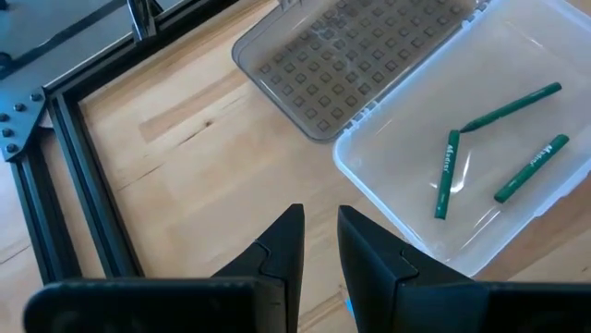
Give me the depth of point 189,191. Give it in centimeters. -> 28.1 cm
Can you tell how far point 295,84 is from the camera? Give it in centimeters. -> 28.7 cm
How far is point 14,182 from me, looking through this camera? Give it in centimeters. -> 29.4 cm
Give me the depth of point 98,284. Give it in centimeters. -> 3.4 cm
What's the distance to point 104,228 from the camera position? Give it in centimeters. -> 27.2 cm
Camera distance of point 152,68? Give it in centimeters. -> 32.3 cm
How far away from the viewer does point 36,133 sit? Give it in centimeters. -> 30.8 cm
